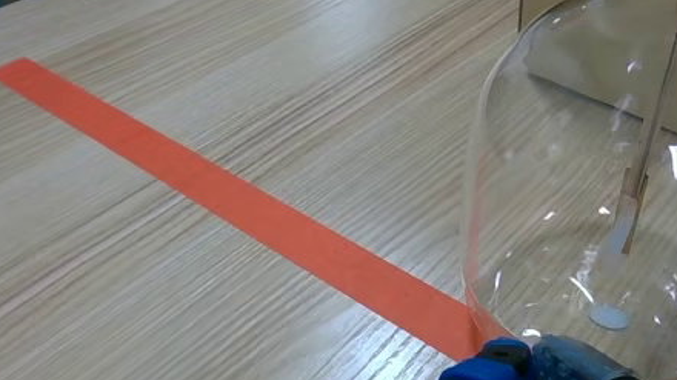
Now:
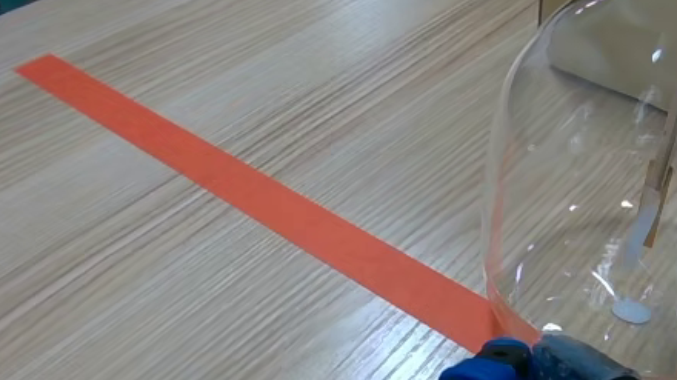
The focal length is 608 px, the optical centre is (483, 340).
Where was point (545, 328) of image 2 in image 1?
[524, 334]
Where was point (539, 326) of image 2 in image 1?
[517, 333]
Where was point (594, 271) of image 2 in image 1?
[573, 277]
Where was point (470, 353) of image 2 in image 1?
[449, 358]
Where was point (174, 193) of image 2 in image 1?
[152, 198]
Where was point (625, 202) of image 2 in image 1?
[603, 209]
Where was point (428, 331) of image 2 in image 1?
[408, 337]
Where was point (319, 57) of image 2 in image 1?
[299, 63]
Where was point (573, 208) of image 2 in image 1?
[551, 215]
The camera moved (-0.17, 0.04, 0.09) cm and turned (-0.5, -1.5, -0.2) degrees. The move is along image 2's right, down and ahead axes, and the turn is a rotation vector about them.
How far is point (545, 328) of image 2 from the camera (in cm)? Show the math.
Match in image 1: (524, 334)
Lens distortion: small
Corrected for the turn = (524, 334) rotated by (0.5, 1.5, 0.2) degrees = (540, 329)
Disparity in x = 540 − 545 = -5 px, too small to triangulate
Estimated depth ≈ 19.2 cm
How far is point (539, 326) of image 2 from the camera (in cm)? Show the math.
Match in image 1: (517, 333)
Lens distortion: small
Corrected for the turn = (517, 333) rotated by (0.5, 1.5, 0.2) degrees = (533, 328)
Disparity in x = 533 − 539 = -6 px, too small to triangulate
Estimated depth ≈ 19.2 cm
